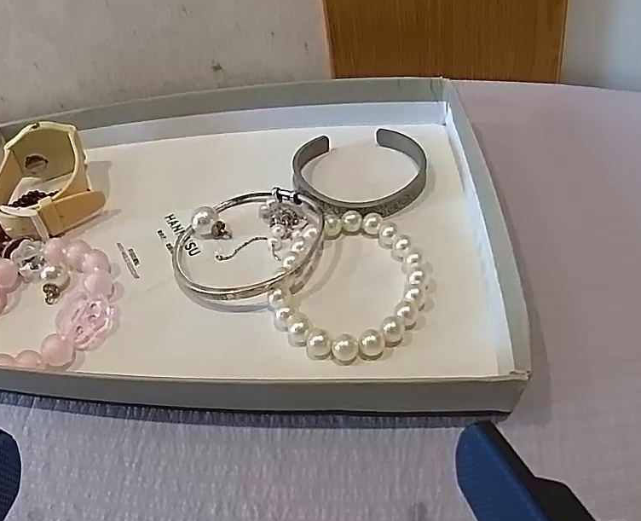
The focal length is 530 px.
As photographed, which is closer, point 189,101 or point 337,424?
point 337,424

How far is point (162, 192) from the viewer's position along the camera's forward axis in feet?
0.89

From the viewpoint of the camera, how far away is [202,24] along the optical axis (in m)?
0.34

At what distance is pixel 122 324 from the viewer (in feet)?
0.69

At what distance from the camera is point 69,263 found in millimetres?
236

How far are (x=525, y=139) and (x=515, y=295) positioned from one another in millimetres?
142

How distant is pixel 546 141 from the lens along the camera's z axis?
28.0 cm

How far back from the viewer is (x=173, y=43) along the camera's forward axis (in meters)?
0.35

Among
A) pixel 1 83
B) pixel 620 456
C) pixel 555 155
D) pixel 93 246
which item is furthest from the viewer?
pixel 1 83

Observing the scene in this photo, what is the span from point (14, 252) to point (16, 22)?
22.2cm

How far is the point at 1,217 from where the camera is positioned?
0.776ft

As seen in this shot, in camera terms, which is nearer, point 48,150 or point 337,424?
point 337,424

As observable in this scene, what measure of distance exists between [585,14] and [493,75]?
8.4 cm

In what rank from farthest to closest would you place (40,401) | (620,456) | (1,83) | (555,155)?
(1,83), (555,155), (40,401), (620,456)

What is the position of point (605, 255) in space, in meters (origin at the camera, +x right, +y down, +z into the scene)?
(0.133, -0.003, 0.218)

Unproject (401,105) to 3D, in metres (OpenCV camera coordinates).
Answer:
(0.047, -0.088, 0.289)

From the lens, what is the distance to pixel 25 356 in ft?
0.64

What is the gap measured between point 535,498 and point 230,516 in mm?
107

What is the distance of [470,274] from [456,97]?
10.5 centimetres

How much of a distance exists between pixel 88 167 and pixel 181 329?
0.15 m

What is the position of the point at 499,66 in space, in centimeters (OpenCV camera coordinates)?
(12.5, -13.0, 32.8)

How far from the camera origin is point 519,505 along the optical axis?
0.08 metres
